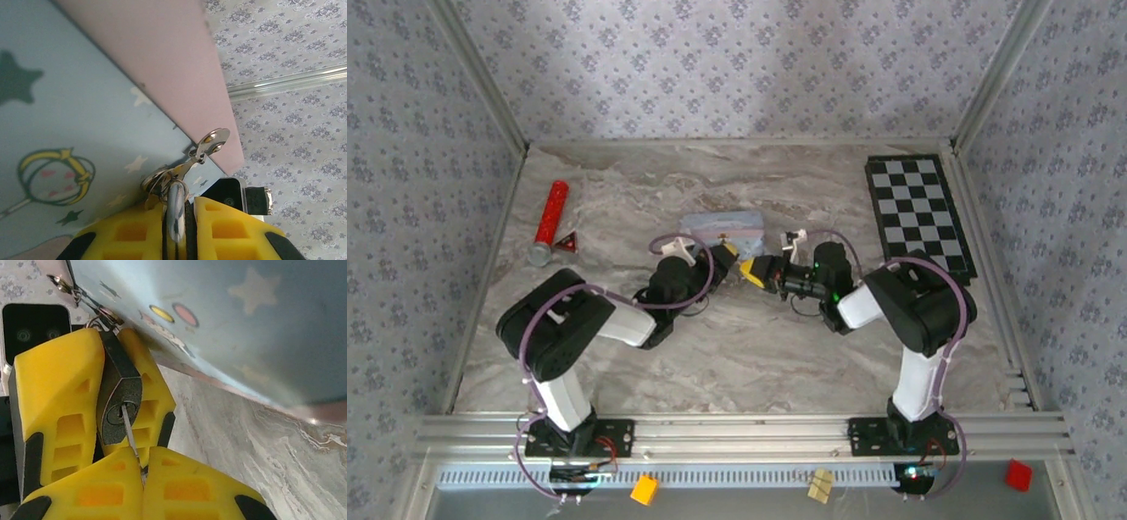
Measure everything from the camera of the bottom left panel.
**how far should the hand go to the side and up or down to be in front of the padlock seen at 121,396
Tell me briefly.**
About 1 centimeter to the left and 2 centimeters up.

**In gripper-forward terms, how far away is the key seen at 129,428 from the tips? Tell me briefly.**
About 1 centimeter, forward only.

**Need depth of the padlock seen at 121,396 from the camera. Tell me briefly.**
About 10 centimeters from the camera.

